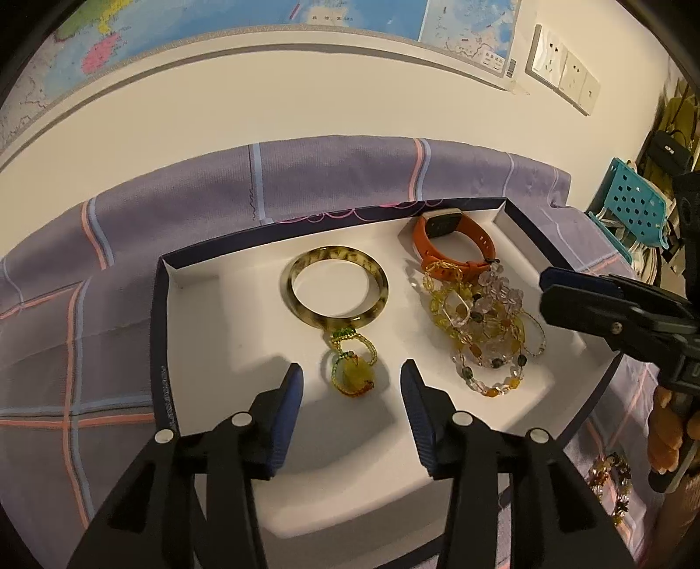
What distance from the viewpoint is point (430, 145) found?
0.247 metres

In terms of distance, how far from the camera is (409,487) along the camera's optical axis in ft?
0.341

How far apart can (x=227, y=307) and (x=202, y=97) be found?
0.573ft

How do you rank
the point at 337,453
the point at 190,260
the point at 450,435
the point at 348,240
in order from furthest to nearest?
the point at 348,240 → the point at 190,260 → the point at 337,453 → the point at 450,435

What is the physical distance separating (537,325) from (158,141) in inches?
13.60

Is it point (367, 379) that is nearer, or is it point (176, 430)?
point (176, 430)

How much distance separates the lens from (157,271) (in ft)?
0.409

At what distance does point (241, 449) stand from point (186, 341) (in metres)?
0.094

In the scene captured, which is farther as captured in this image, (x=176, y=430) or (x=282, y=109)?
(x=282, y=109)

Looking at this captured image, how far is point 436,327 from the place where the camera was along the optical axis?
0.159 m

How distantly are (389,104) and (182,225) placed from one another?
0.749 feet

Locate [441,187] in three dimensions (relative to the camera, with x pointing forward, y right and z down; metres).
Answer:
(0.284, 0.107, -0.137)

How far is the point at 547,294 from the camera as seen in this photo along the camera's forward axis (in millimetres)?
95

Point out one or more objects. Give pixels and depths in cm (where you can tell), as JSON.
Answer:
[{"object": "mottled bangle", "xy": [339, 287]}, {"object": "purple plaid cloth", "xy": [87, 263]}, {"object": "orange watch", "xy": [450, 242], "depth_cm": 20.7}, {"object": "white tray", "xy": [228, 314], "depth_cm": 14.6}]

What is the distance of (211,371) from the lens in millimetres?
126

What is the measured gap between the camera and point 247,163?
0.193 meters

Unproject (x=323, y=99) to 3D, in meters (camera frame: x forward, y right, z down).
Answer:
(0.188, -0.024, -0.182)

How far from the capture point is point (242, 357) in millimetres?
133
